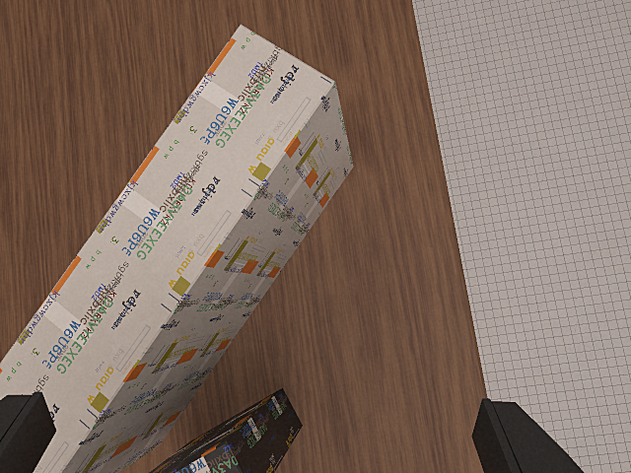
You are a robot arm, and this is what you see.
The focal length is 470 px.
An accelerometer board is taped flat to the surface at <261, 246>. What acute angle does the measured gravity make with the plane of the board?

0°

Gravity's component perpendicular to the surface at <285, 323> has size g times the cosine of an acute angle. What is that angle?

0°

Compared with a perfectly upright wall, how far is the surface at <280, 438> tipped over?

0°

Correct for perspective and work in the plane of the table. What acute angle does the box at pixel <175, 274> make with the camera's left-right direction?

55°

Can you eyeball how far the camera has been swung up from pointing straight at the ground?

11°

